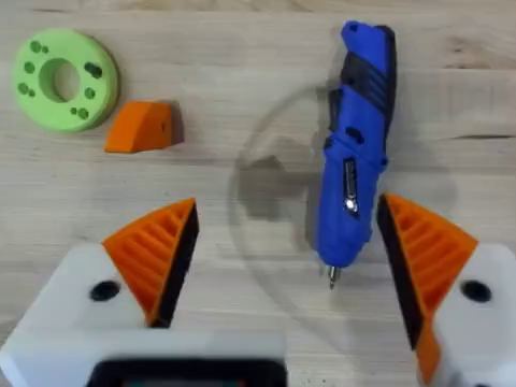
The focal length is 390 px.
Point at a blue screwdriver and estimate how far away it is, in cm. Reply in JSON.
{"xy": [361, 101], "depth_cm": 31.6}
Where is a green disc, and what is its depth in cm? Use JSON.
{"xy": [55, 47], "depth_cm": 34.0}
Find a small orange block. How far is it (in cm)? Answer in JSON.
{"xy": [141, 127], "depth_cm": 29.4}
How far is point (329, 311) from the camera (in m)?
0.384
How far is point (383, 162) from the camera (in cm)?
33.0
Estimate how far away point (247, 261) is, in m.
0.381
